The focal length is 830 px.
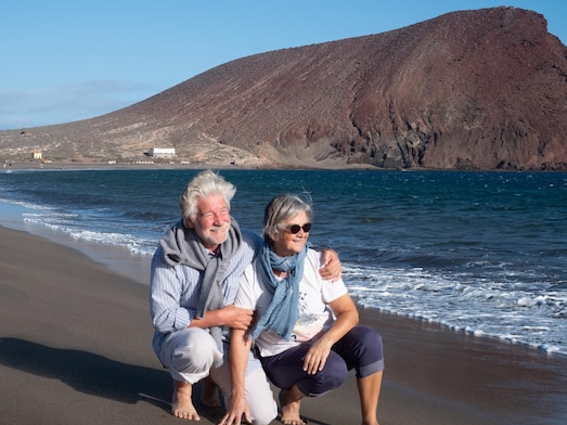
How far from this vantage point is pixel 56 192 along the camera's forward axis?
35.6 meters

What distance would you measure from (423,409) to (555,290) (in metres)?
5.59

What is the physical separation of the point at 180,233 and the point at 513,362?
9.80ft

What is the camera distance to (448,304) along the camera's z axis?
27.5 ft

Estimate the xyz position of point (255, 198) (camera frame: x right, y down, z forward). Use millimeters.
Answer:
(-1179, -566, 34763)

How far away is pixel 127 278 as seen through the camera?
9241mm

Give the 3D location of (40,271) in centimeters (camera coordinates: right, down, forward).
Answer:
(-259, 63, 882)

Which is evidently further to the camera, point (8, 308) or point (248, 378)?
point (8, 308)

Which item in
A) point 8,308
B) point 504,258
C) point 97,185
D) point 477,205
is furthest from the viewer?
point 97,185

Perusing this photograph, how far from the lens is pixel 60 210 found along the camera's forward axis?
22568mm

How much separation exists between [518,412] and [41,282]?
196 inches

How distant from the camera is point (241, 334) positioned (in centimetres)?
395

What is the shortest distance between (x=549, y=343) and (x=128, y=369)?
344cm

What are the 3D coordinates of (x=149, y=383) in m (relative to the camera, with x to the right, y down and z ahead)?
(-0.75, 0.95, 4.61)

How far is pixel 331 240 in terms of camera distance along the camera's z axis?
16.2 m

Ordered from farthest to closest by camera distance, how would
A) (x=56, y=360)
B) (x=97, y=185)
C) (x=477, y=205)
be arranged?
(x=97, y=185) → (x=477, y=205) → (x=56, y=360)

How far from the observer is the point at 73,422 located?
3.82m

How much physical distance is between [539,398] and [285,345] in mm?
1754

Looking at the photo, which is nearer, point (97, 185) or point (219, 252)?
point (219, 252)

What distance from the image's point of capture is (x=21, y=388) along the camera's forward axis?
167 inches

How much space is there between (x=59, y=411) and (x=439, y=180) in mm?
75029

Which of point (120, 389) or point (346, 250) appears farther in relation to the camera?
point (346, 250)

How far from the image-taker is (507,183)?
69.6 m
